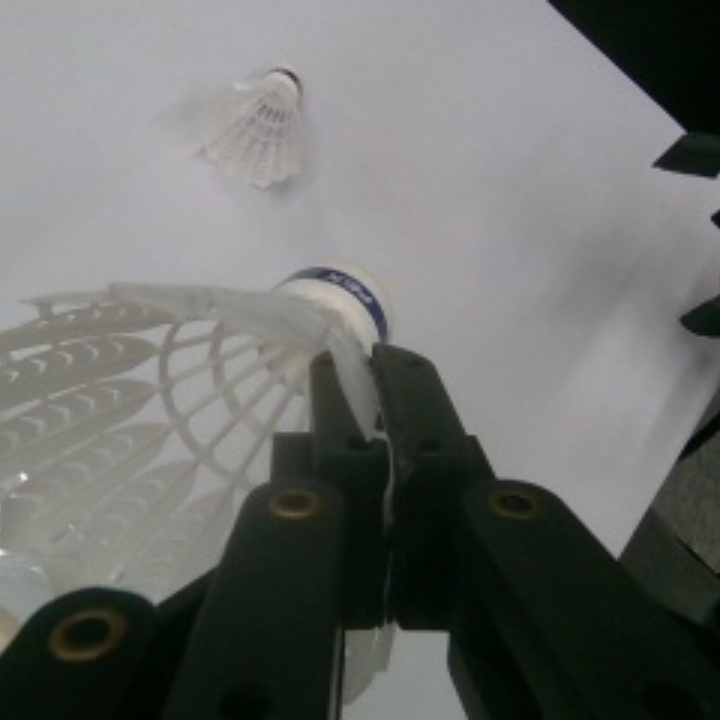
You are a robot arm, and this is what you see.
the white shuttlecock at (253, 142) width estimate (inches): 2.3
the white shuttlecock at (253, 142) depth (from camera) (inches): 15.8
